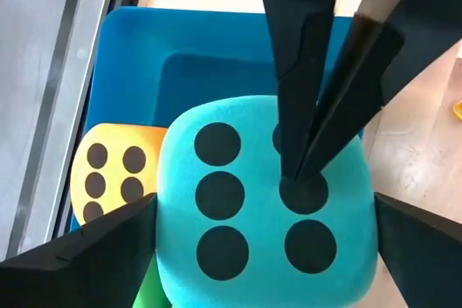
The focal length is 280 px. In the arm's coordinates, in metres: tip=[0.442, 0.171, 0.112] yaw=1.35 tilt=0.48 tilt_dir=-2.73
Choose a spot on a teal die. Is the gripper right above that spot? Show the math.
Teal die: at (255, 211)
Spot straight below the gripper: (266, 202)
Offset right in the picture ≈ -0.001 m
Offset up in the picture ≈ -0.001 m
Picture right, in the arm's axes = (cos(yaw), sin(yaw)) = (cos(1.35), sin(1.35)) = (0.219, 0.976)
Picture up, in the arm's axes = (-sin(yaw), cos(yaw)) = (-0.976, 0.219)
Move = offset right × picture right + offset up × picture up = -0.001 × (0.219, 0.976) + (-0.001) × (-0.976, 0.219) = (0.001, -0.001) m
New position = tip + move = (0.442, 0.171) + (0.001, -0.001) = (0.443, 0.170) m
Distance to move = √(0.001² + (-0.001)²) = 0.001 m
Lined up (within 0.02 m)? 0.001 < 0.02, so yes
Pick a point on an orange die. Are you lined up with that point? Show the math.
Orange die: at (102, 176)
Spot straight below the gripper: (266, 202)
Offset right in the picture ≈ -0.115 m
Offset up in the picture ≈ 0.007 m
Picture right, in the arm's axes = (cos(yaw), sin(yaw)) = (cos(1.35), sin(1.35)) = (0.219, 0.976)
Picture up, in the arm's axes = (-sin(yaw), cos(yaw)) = (-0.976, 0.219)
Move = offset right × picture right + offset up × picture up = -0.115 × (0.219, 0.976) + 0.007 × (-0.976, 0.219) = (-0.032, -0.111) m
New position = tip + move = (0.442, 0.171) + (-0.032, -0.111) = (0.410, 0.060) m
Distance to move = √((-0.032)² + (-0.111)²) = 0.116 m
Lined up (within 0.02 m)? 0.116 ≥ 0.02, so no
